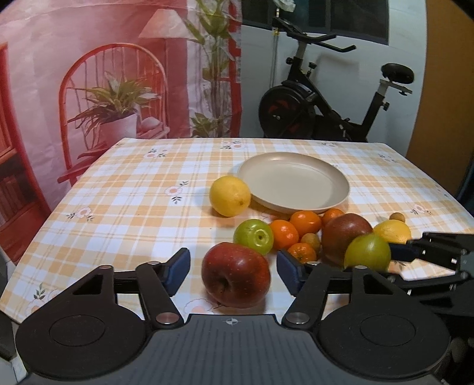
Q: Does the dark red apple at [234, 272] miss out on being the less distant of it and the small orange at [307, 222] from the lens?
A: no
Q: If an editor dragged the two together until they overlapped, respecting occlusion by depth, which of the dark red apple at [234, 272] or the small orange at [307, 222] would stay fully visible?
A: the dark red apple
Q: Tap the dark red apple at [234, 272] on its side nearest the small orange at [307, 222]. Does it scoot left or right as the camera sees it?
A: left
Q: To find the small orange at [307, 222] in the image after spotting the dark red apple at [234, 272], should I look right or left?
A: right
